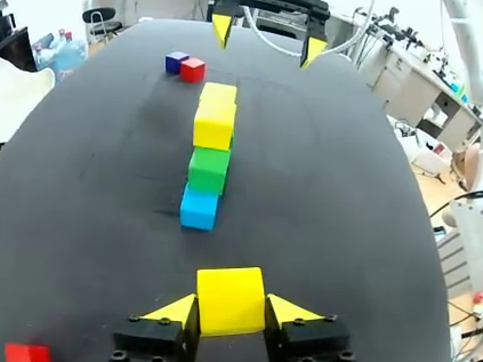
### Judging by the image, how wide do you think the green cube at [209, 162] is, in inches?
1.2 inches

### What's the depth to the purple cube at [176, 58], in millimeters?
348 millimeters

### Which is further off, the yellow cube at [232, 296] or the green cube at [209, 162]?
The green cube

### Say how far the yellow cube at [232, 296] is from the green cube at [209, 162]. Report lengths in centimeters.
11.7 centimeters

